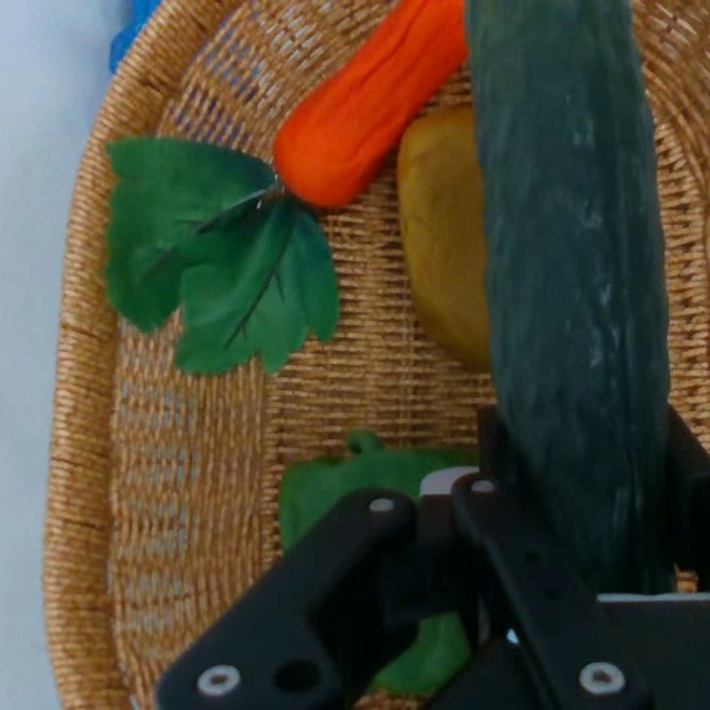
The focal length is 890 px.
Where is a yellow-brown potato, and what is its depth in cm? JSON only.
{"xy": [441, 244], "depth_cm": 30.4}
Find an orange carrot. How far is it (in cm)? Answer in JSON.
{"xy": [372, 95], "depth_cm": 32.4}
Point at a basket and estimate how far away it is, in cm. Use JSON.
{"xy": [107, 488], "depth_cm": 32.0}
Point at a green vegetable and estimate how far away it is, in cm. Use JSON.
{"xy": [318, 490], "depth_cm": 28.4}
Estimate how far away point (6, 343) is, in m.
0.40
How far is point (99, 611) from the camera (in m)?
0.30
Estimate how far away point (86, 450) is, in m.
0.31
